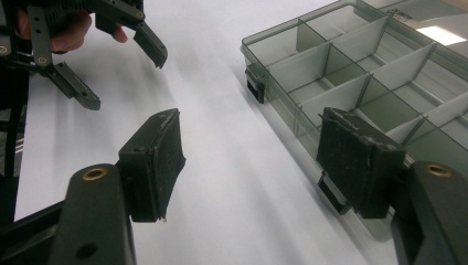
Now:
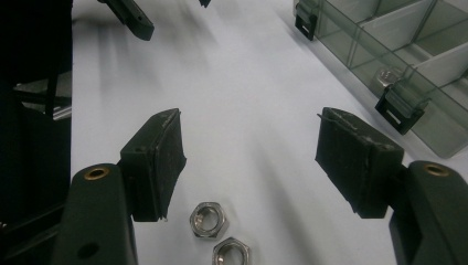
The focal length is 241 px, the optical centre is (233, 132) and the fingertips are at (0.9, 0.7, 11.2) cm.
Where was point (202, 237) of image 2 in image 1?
out of view
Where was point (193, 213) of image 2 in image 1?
out of view
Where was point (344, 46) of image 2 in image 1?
[289, 117]
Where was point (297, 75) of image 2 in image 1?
[247, 142]
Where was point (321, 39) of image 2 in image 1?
[272, 101]
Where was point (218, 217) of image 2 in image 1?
out of view
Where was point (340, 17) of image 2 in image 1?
[281, 92]
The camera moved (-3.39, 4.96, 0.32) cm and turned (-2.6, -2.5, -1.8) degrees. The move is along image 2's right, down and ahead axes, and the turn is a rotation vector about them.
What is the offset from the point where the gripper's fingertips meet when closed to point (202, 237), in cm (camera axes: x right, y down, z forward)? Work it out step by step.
Same point in image 1: out of view, so can't triangulate
Depth by eye ≈ 15.0 cm
Right of the camera = (x - centre x) × depth / focal length = (202 - 233) × 15.0 / 241 = -1.9 cm
Down from the camera = (y - centre y) × depth / focal length = (237 - 132) × 15.0 / 241 = 6.5 cm
Offset = (right, down, depth) - fingertips = (-1.9, 6.5, 15.0) - (0.9, 0.7, 11.2) = (-2.8, 5.8, 3.8) cm
Between the fingers? no
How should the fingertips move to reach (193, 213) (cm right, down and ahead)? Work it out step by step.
Same point in image 1: out of view, so can't triangulate
Depth by eye ≈ 14.8 cm
Right of the camera = (x - centre x) × depth / focal length = (193 - 233) × 14.8 / 241 = -2.5 cm
Down from the camera = (y - centre y) × depth / focal length = (213 - 132) × 14.8 / 241 = 5.0 cm
Offset = (right, down, depth) - fingertips = (-2.5, 5.0, 14.8) - (0.9, 0.7, 11.2) = (-3.4, 4.3, 3.6) cm
Between the fingers? no
